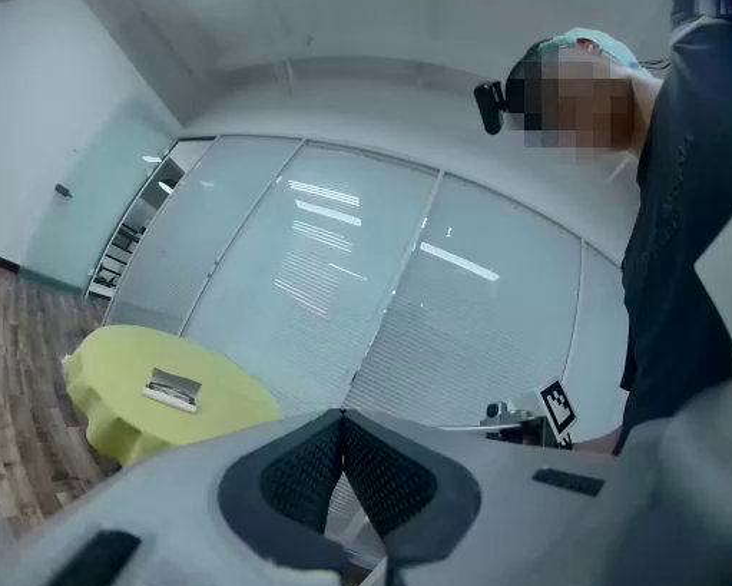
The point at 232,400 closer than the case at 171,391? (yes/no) No.
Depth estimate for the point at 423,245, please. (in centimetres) Around 122.3 cm.
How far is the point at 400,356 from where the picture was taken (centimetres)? Around 105.2 cm.
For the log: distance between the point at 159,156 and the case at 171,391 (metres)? Around 3.062 m.
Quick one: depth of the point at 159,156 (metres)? Around 1.721 m.
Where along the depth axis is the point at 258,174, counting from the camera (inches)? Around 57.2 in.
